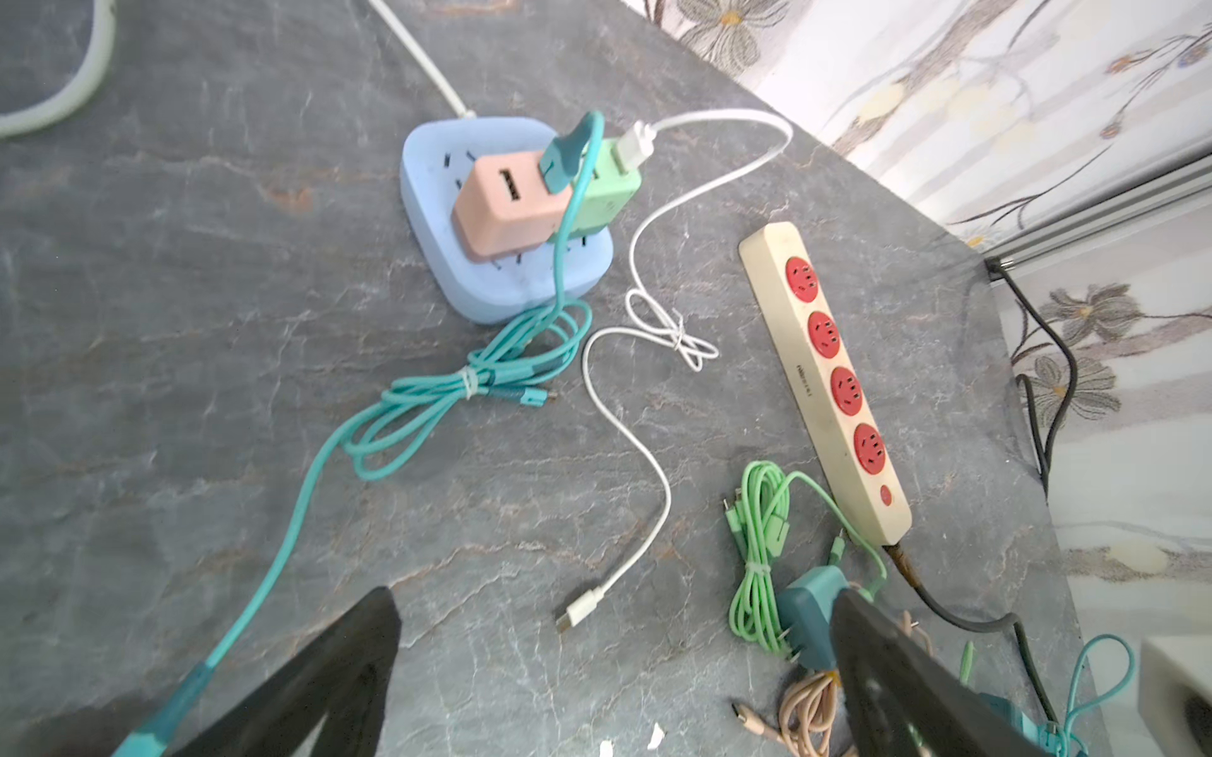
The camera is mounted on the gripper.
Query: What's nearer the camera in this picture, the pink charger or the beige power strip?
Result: pink charger
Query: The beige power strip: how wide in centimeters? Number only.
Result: 5
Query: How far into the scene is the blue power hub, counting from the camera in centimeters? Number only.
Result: 21
